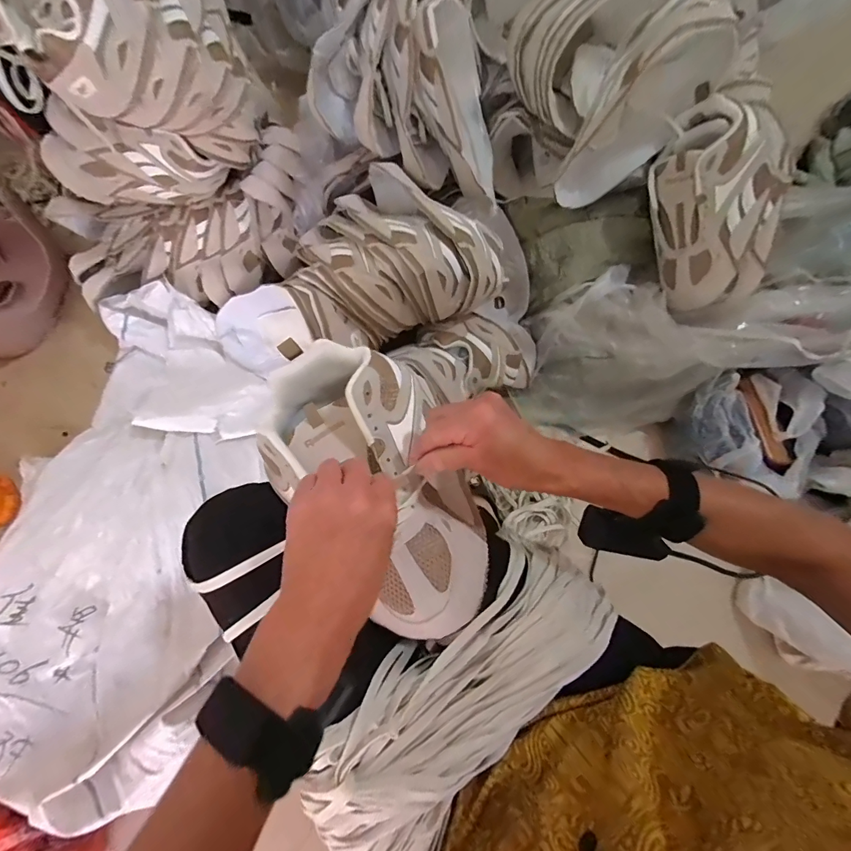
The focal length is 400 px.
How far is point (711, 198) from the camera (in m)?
0.56
